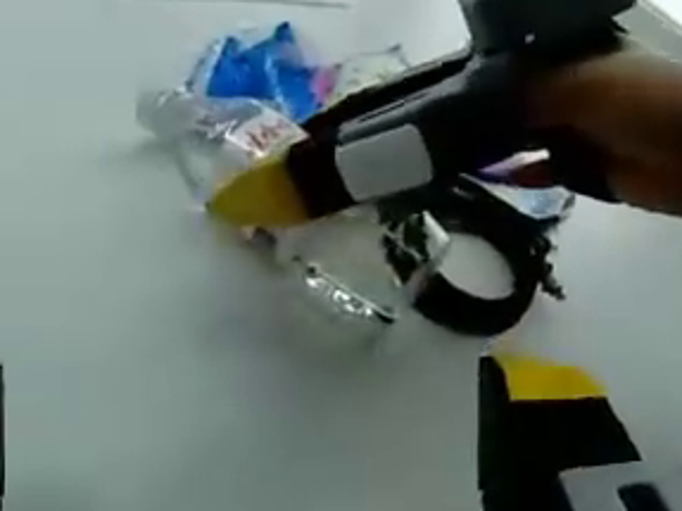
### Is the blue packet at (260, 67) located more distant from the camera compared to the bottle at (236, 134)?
Yes

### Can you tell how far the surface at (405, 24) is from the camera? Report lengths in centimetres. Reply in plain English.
The surface at (405, 24) sits 58.1 centimetres from the camera.

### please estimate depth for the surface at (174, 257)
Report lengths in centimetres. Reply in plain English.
From the viewpoint of this photo, the surface at (174, 257) is 22.8 centimetres away.

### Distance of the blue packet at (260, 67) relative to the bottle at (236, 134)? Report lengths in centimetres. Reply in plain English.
From the bottle at (236, 134) to the blue packet at (260, 67) it is 12.1 centimetres.

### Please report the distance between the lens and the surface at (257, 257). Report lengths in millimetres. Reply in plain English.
In this image, the depth of the surface at (257, 257) is roughly 249 millimetres.

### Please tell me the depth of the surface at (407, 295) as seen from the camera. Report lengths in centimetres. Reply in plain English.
Relative to the camera, the surface at (407, 295) sits at a depth of 25.2 centimetres.

